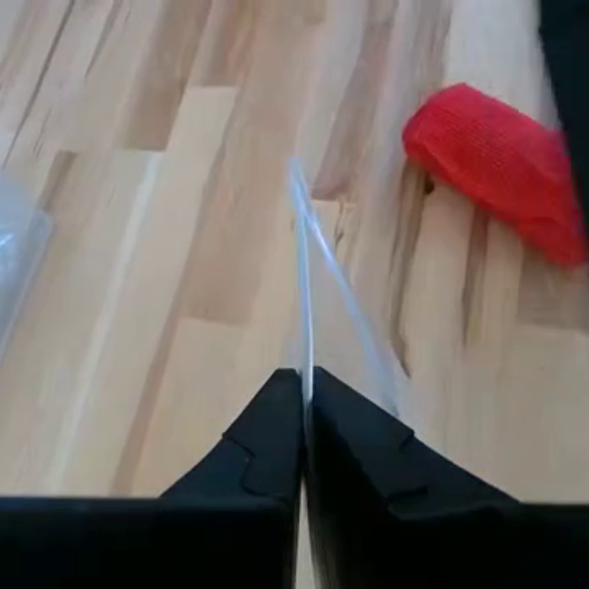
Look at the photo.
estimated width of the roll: 2.1 inches
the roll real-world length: 3.8 inches
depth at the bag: 11.3 inches
